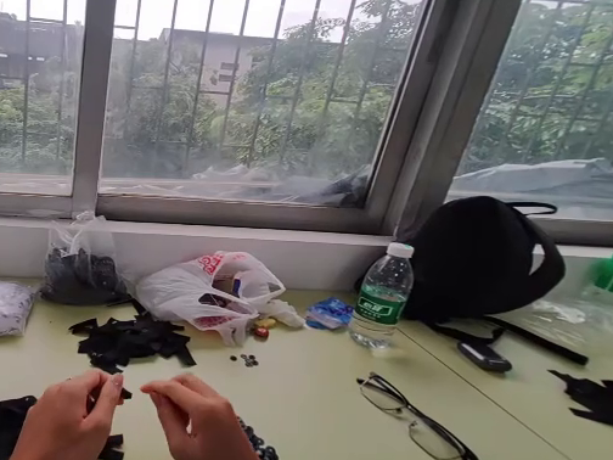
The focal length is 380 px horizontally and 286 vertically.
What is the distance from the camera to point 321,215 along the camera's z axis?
40.82 inches

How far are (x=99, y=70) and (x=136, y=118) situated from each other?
6.145 m

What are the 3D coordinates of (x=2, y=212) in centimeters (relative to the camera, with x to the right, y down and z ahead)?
(-61.1, -2.8, 64.7)

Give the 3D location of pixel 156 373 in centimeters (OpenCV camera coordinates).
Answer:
(-20.1, 26.9, 54.4)

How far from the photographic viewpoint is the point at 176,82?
17.892 ft

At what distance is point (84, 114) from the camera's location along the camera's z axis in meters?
0.602

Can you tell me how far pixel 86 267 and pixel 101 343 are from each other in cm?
15.5

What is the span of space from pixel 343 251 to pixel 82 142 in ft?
2.227

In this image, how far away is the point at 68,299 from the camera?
59.8 centimetres

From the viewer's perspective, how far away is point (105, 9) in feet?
1.730

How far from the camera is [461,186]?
1.348 meters

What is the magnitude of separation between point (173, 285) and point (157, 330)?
0.099 meters

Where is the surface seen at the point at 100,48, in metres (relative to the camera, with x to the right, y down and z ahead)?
(-0.334, -0.426, 0.558)

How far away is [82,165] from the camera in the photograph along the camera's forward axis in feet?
2.128

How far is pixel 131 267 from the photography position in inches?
28.89

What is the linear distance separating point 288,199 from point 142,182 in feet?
1.339

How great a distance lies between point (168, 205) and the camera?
0.909 m
